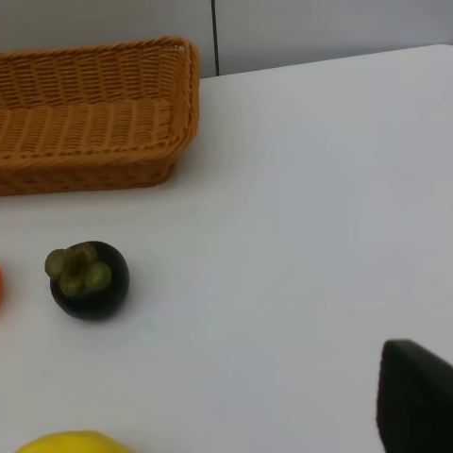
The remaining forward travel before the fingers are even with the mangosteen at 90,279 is 275 mm.
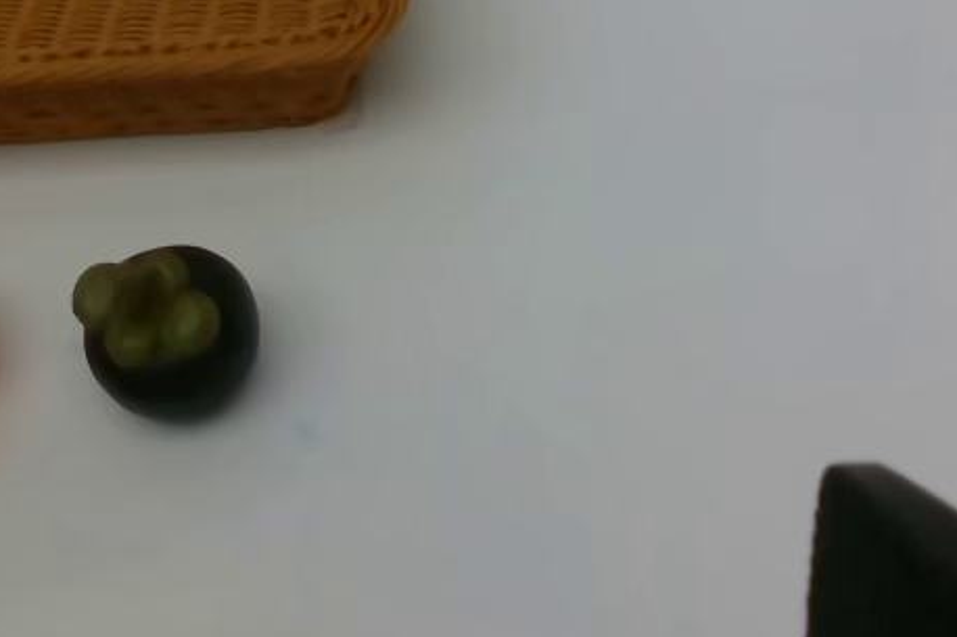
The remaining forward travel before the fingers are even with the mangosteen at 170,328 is 276 mm.
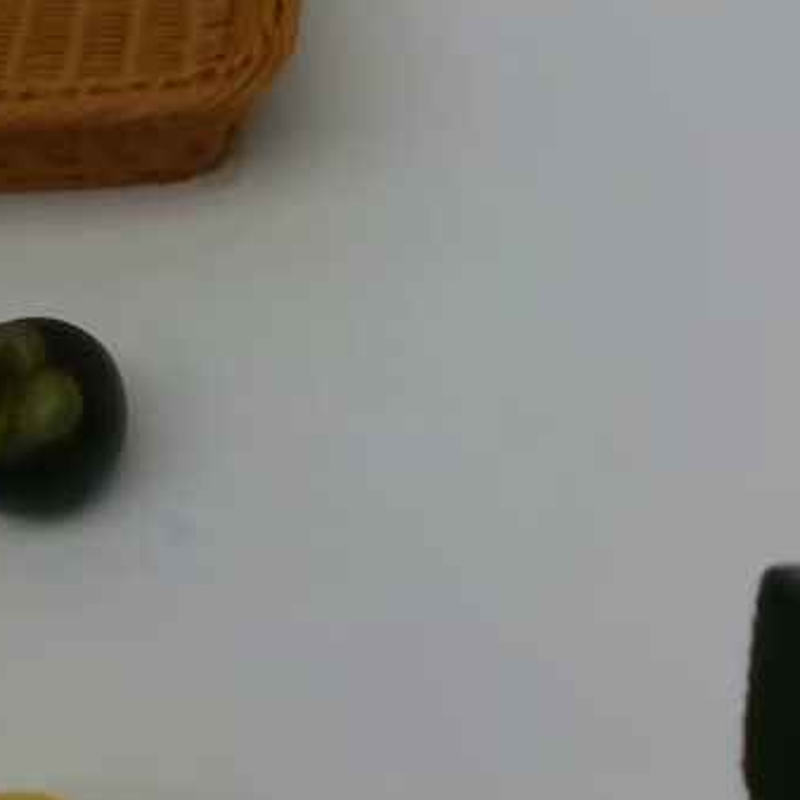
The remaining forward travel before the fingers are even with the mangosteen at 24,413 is 276 mm.
